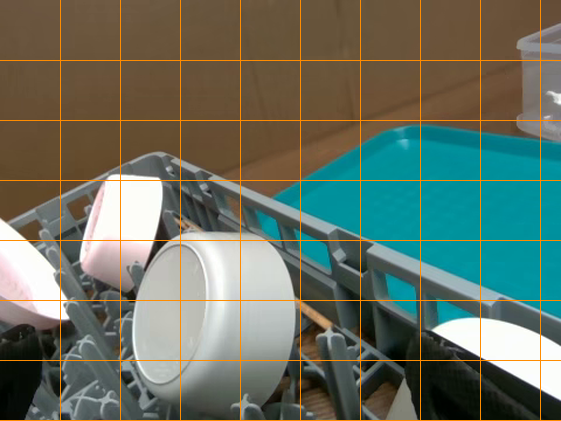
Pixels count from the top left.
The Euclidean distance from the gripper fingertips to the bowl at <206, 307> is 10.2 cm.
